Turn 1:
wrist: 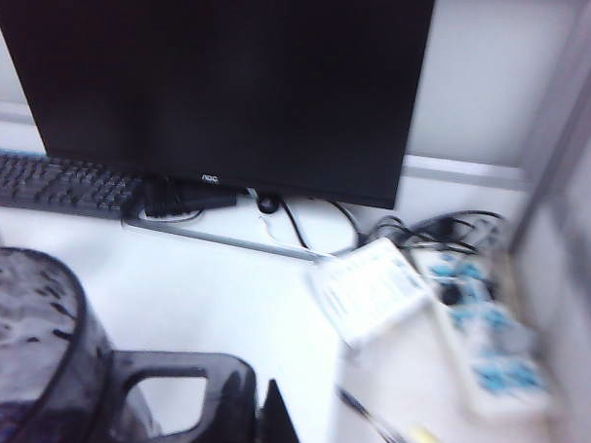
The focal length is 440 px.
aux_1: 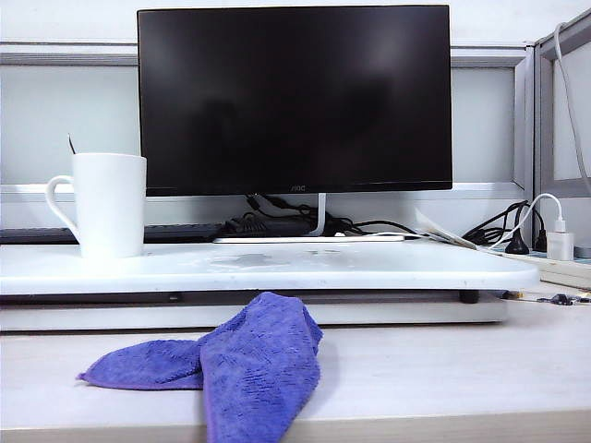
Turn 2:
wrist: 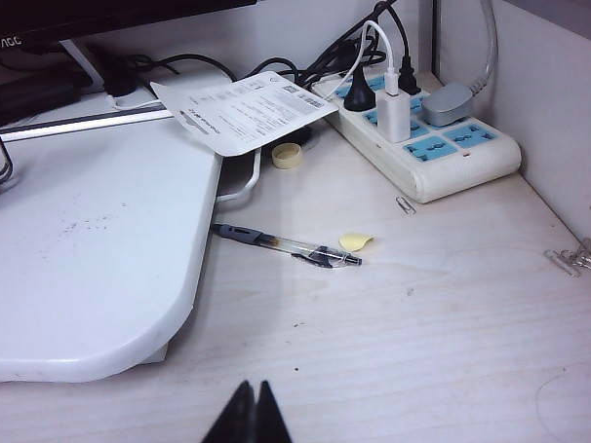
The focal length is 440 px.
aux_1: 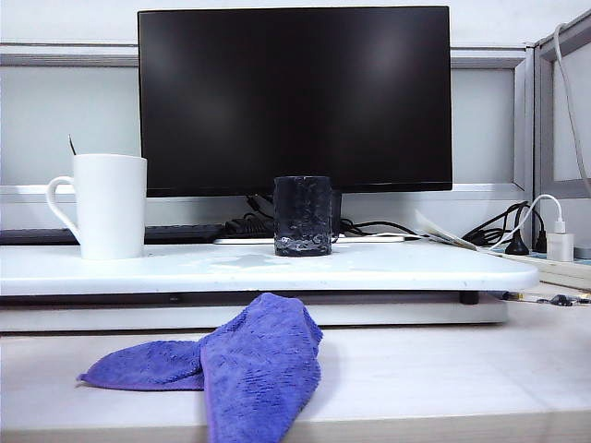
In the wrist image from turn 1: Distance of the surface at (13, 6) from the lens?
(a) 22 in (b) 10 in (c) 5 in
a
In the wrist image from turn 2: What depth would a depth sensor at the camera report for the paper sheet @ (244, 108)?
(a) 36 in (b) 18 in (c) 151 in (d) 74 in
b
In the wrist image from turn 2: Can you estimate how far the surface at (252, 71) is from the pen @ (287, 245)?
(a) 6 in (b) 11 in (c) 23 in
b
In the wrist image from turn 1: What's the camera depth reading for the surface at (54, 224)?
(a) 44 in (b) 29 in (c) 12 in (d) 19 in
b
